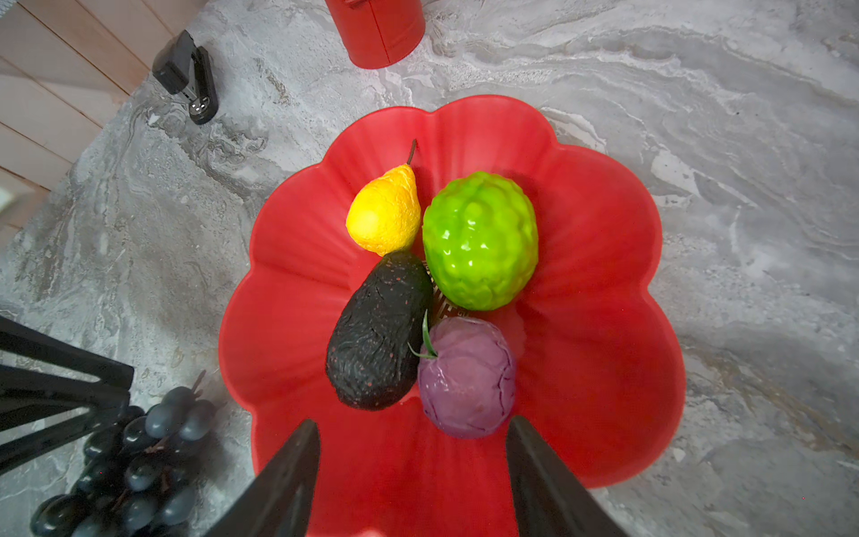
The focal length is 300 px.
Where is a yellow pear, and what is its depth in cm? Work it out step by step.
Pixel: (386, 218)
Edge pixels: (353, 201), (417, 197)
Span in the image = √((417 - 353)² + (201 - 197)²) = 64 px
Physical span ≈ 4.3 cm
Distance = focal length × physical span / span in the image = 300 × 4.3 / 64 = 20.2 cm
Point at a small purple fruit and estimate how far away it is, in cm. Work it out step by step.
Pixel: (466, 376)
Edge pixels: (418, 375), (514, 380)
Span in the image = √((514 - 418)² + (380 - 375)²) = 96 px
Physical span ≈ 4.7 cm
Distance = focal length × physical span / span in the image = 300 × 4.7 / 96 = 14.7 cm
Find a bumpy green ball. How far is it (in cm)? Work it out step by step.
Pixel: (481, 242)
Edge pixels: (471, 174), (491, 310)
Span in the image = √((491 - 471)² + (310 - 174)²) = 137 px
Physical span ≈ 7.1 cm
Distance = focal length × physical span / span in the image = 300 × 7.1 / 137 = 15.5 cm
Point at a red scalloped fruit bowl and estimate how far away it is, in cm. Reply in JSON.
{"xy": [604, 326], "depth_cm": 15.2}
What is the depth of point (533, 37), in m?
0.28
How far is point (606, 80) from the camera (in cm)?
24.1
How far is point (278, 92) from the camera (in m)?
0.36
